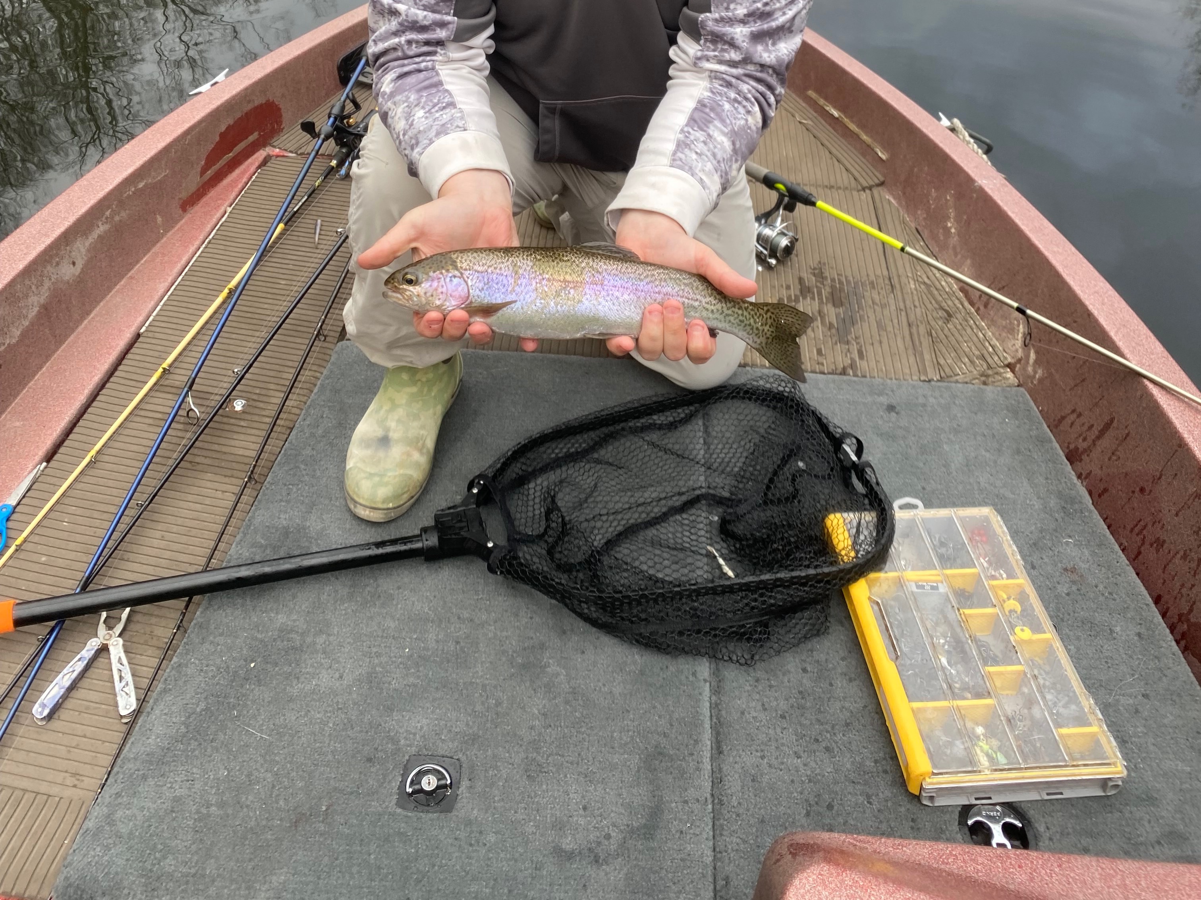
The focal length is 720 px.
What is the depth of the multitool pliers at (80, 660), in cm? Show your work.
Edges: (125, 609), (124, 722)
Actual size across the line of sight: about 31.8 cm
Size in pixels = sqrt((125 - 124)^2 + (722 - 609)^2) = 113 px
Distance = focal length * actual size / size in pixels = 720 * 31.8 / 113 = 202.6 cm
